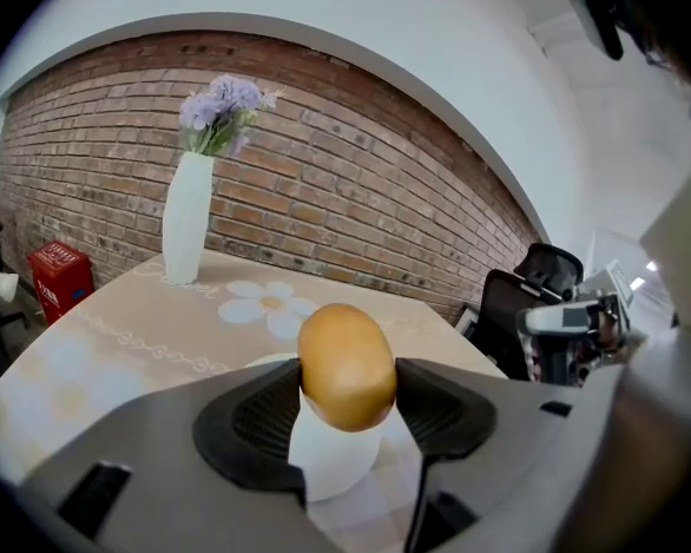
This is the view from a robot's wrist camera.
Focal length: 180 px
does the spot at (x=374, y=114) sit further than 20 centimetres away from the lens
Yes.
In this image, which is closer: the spot at (x=209, y=157) or the spot at (x=412, y=223)?
spot at (x=209, y=157)
Would you say the spot at (x=369, y=211) or the spot at (x=276, y=310) is farther from the camera?
spot at (x=369, y=211)
How far off is the spot at (x=315, y=393) from whoever took this picture (centimeters)?
8.1
Judging from the image, how far is the spot at (x=369, y=211) from the spot at (x=421, y=283) (centimeters)?
43.5
How far from the camera would you say the spot at (x=421, y=283) is (centimeters)?
81.3
Length of the straight line joining the spot at (x=412, y=223) and the spot at (x=315, y=393) (centimeters)?
71.2
